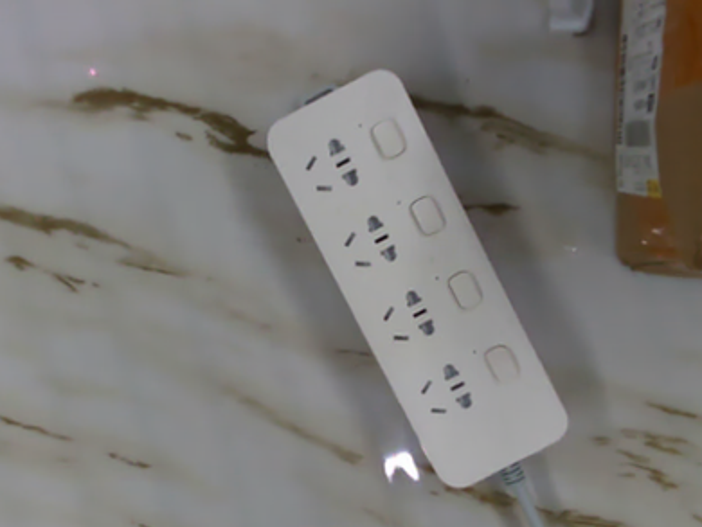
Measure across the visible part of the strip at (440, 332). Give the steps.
Real span ≈ 7.4 cm
Opposite edges: (378, 364), (508, 299)
Span in the image = sqrt((508 - 378)^2 + (364 - 299)^2) = 145 px
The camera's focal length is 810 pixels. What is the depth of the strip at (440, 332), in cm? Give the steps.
Distance = focal length * real span / span in the image = 810 * 7.4 / 145 = 41.3 cm
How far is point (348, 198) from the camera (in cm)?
40.3
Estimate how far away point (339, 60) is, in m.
0.426
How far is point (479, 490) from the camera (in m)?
0.450
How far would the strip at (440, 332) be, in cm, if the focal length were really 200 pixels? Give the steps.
Distance = focal length * real span / span in the image = 200 * 7.4 / 145 = 10.2 cm
